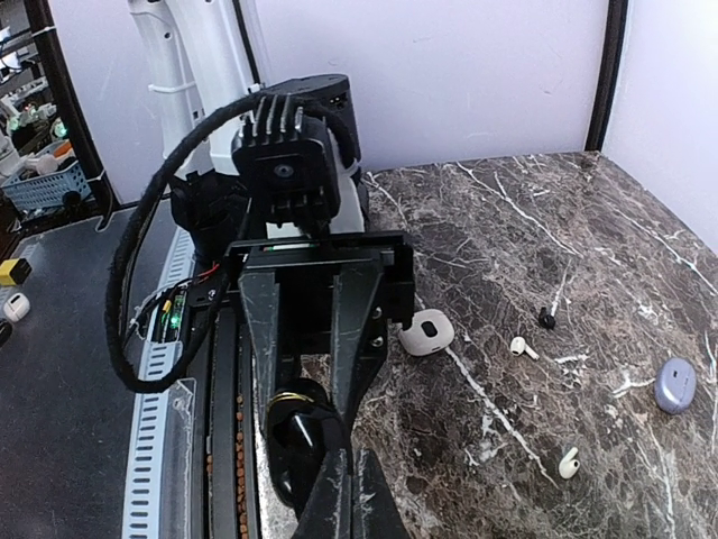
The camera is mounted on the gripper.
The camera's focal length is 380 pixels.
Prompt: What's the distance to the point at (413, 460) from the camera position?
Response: Maybe 28.8cm.

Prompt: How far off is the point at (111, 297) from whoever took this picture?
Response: Looks like 13.4cm.

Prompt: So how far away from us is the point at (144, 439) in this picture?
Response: The camera is 30.7cm from the point at (144, 439).

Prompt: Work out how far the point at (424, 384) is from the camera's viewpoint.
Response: About 34.1cm.

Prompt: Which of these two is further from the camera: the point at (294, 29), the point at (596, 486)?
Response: The point at (294, 29), it's more distant.

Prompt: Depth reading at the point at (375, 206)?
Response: Close to 55.9cm.

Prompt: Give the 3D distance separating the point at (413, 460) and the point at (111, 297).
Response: Best guess: 26.0cm.

